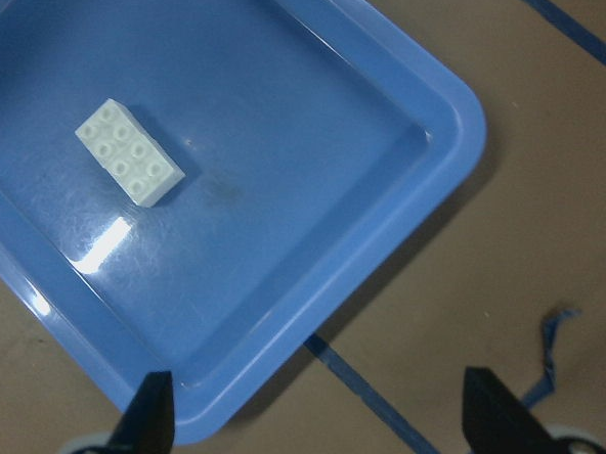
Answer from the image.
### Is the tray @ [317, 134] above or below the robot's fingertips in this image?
above

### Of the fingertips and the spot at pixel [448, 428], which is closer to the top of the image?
the fingertips

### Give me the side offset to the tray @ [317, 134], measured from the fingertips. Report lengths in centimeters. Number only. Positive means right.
1.1

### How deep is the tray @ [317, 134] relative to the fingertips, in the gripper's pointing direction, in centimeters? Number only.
14.5

